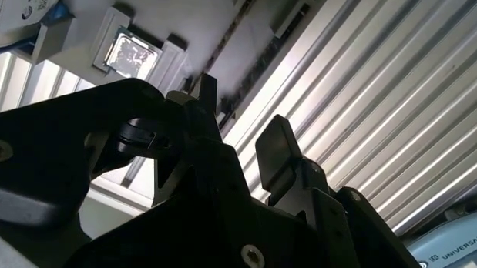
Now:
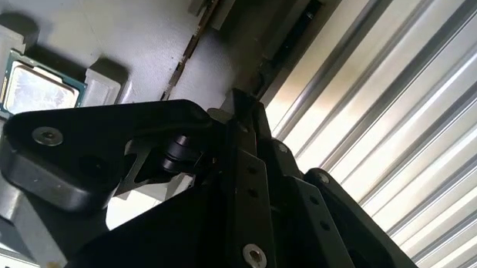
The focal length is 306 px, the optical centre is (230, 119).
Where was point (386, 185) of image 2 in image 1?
[351, 134]
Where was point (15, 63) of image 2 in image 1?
[121, 34]
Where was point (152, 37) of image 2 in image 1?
[206, 23]
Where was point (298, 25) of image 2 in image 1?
[296, 19]
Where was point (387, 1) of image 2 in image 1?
[350, 9]
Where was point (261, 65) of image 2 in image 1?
[272, 44]
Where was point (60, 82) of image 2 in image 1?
[147, 48]
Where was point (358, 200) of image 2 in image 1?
[332, 145]
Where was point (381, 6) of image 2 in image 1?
[346, 11]
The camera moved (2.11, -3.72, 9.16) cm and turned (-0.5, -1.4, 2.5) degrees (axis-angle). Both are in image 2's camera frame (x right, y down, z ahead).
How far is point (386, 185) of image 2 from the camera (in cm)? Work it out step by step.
Same point in image 1: (351, 134)
Lens distortion: small
With the camera's turn undone = (351, 134) rotated by (0.5, 1.4, -2.5) degrees = (360, 126)
Shift in y = 126 − 185 = -59 px
Pixels from centre = 126 − 119 = 7 px
Depth = (focal length × move down − pixels from centre × move ahead) / shift = (306 × (-3.72) − 7 × 9.16) / (-59) = (-1138.32 − 64.12) / (-59) = -1202.44 / (-59) = 20.4 cm
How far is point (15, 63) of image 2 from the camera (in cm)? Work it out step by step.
Same point in image 1: (121, 34)
Lens distortion: small
With the camera's turn undone = (121, 34) rotated by (0.5, 1.4, -2.5) degrees = (125, 37)
Shift in x = 125 − 15 = 110 px
Pixels from centre = 125 − 230 = -105 px
Depth = (focal length × move right − pixels from centre × move ahead) / shift = (306 × 2.11 − (-105) × 9.16) / 110 = (645.66 − (-961.8)) / 110 = 1607.46 / 110 = 14.6 cm
